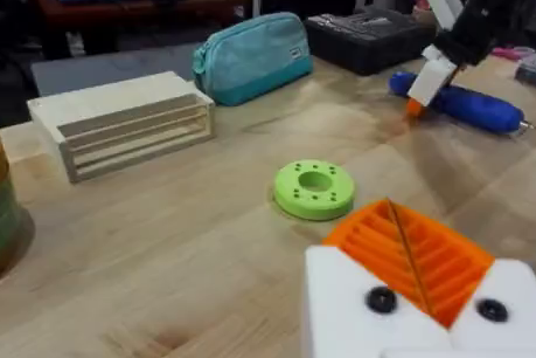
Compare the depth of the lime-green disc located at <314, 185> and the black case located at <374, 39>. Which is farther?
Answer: the black case
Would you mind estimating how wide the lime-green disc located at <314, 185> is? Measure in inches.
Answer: 3.3 inches
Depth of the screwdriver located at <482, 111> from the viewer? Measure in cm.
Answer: 60.6 centimetres
